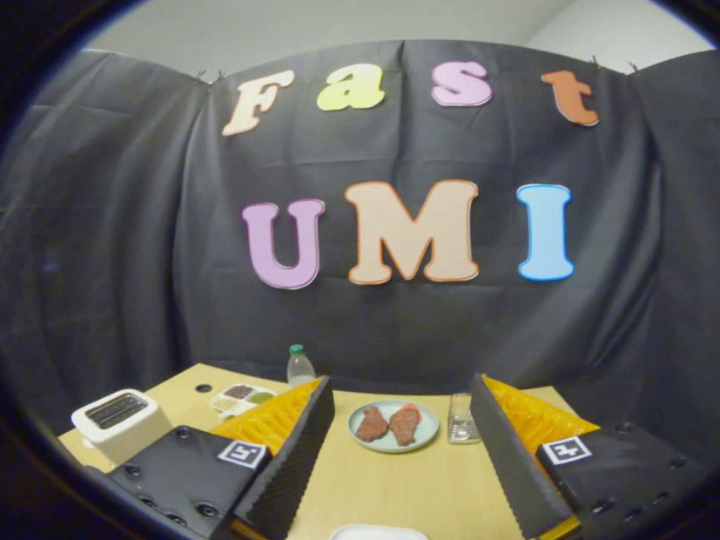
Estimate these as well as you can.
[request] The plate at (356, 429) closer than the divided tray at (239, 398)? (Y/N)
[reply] Y
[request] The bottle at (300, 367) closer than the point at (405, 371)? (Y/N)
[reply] Y
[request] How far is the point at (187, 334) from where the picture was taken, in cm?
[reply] The point at (187, 334) sits about 93.3 cm away.
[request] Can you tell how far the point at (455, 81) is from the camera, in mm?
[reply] Depth: 644 mm.
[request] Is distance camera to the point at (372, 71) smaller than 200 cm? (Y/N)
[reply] Y
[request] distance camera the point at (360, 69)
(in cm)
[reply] The camera is 70.9 cm from the point at (360, 69).
